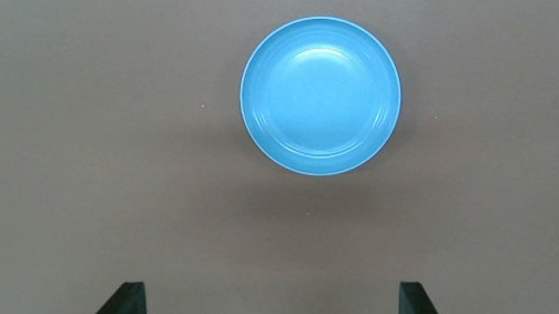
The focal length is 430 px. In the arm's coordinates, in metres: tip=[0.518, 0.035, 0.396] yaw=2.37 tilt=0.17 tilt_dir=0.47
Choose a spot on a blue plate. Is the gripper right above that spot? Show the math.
Blue plate: pixel (319, 97)
Where the gripper would land: (309, 101)
Offset right in the picture ≈ 0.014 m
Offset up in the picture ≈ 0.006 m
Picture right, in the arm's axes = (cos(yaw), sin(yaw)) = (cos(2.37), sin(2.37)) = (-0.717, 0.697)
Picture up, in the arm's axes = (-sin(yaw), cos(yaw)) = (-0.697, -0.717)
Move = offset right · picture right + offset up · picture up = 0.014 · (-0.717, 0.697) + 0.006 · (-0.697, -0.717) = (-0.014, 0.005) m
New position = tip + move = (0.518, 0.035) + (-0.014, 0.005) = (0.504, 0.040) m
Length of the move = √((-0.014)² + 0.005²) = 0.015 m
Lined up (within 0.02 m)? 0.015 < 0.02, so yes
